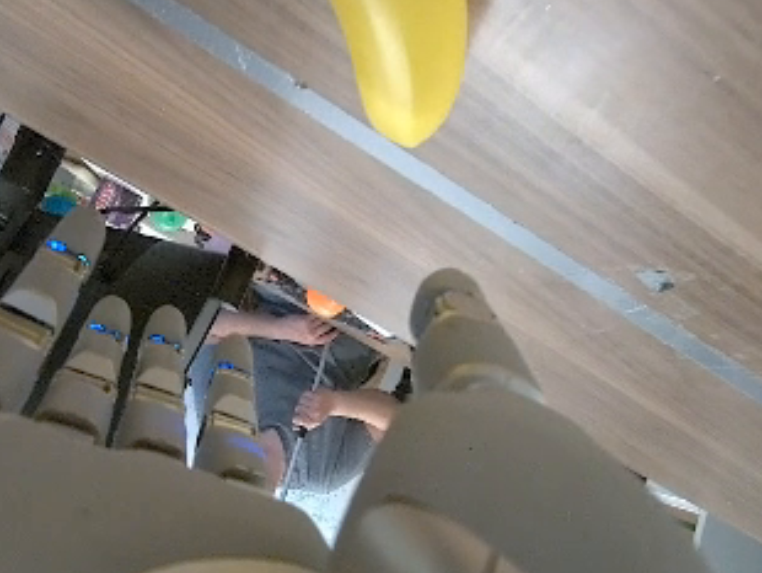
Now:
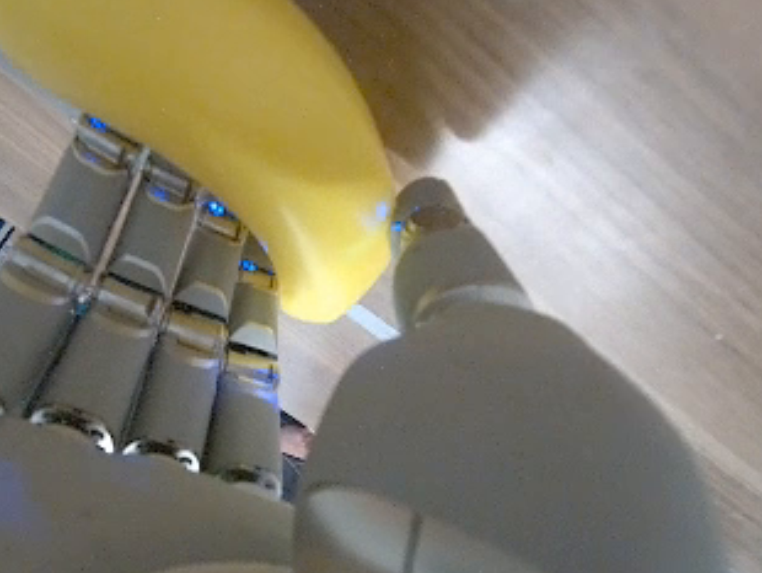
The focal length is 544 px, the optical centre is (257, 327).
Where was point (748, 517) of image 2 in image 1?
[736, 287]
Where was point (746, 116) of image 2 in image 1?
out of view
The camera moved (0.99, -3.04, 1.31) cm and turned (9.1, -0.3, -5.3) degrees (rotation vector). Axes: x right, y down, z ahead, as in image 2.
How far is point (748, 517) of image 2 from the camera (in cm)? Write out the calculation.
Match in image 1: (736, 287)
Lens distortion: small, but non-square pixels can throw off triangulation
Estimated depth: about 22.1 cm
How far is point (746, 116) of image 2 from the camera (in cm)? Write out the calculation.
Match in image 1: out of view, so can't triangulate
Estimated depth: about 10.0 cm
